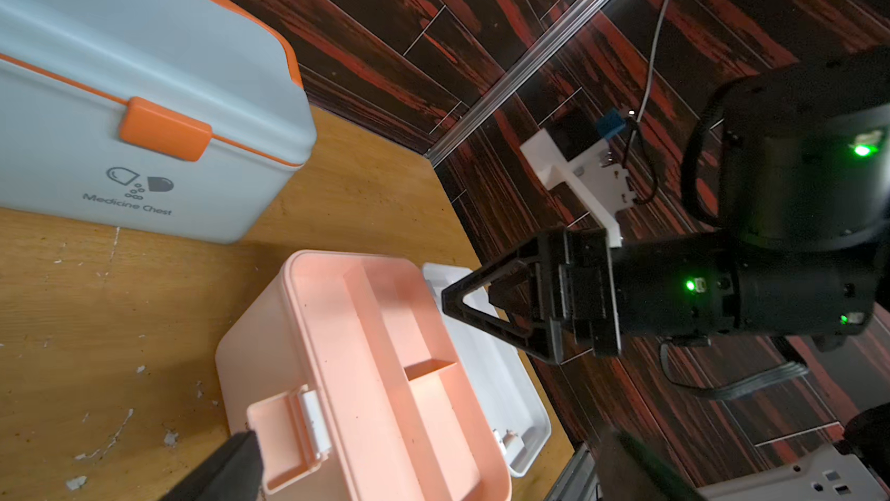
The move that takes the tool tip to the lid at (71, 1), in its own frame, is 19.3 cm to the left, 11.4 cm up and 16.9 cm forward.
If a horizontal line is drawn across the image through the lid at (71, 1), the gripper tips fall below it.
